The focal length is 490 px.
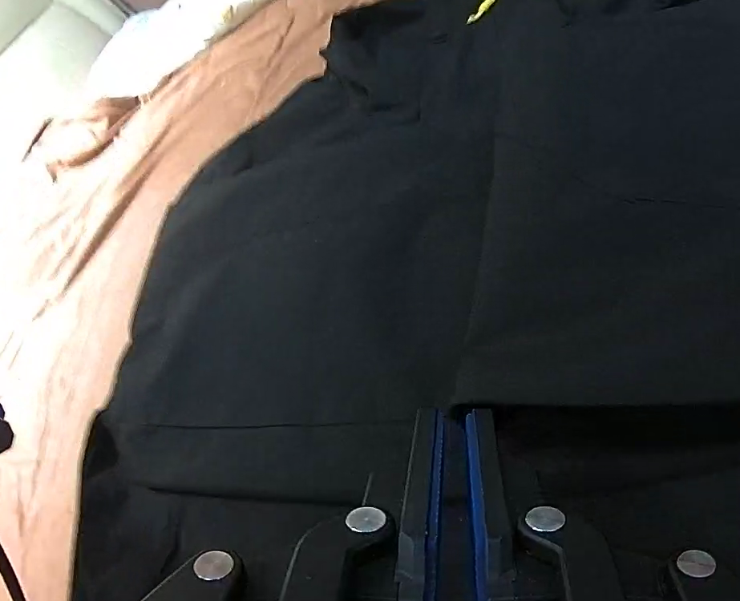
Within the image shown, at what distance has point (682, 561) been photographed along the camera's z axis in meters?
0.059

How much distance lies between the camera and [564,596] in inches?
2.28

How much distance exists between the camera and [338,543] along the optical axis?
2.86 inches

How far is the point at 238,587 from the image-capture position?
6.6 centimetres

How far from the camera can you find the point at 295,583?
0.209ft

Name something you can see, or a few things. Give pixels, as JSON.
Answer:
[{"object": "folded-over black sleeve panel", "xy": [735, 235]}]

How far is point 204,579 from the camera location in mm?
65

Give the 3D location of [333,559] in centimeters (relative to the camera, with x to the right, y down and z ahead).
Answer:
(-0.7, 3.9, 6.9)

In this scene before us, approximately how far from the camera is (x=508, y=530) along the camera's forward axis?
7.5 centimetres

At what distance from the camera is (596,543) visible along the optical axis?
0.217 feet
